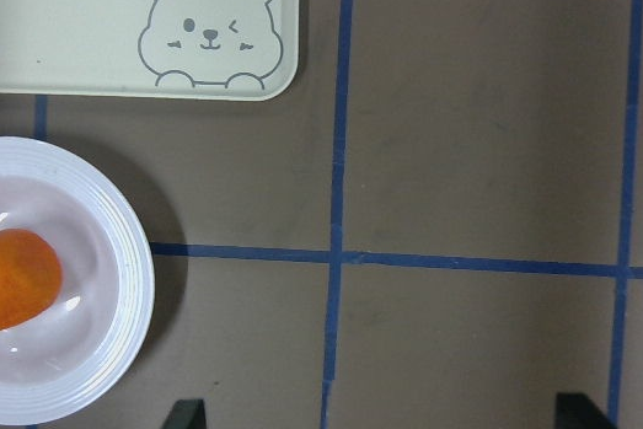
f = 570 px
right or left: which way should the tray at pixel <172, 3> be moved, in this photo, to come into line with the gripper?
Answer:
right
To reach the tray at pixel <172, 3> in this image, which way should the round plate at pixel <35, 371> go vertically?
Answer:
up
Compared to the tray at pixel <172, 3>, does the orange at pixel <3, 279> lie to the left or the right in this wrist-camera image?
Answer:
left
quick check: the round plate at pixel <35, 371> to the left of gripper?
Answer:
yes
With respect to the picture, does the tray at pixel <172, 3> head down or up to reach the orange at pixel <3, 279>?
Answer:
down
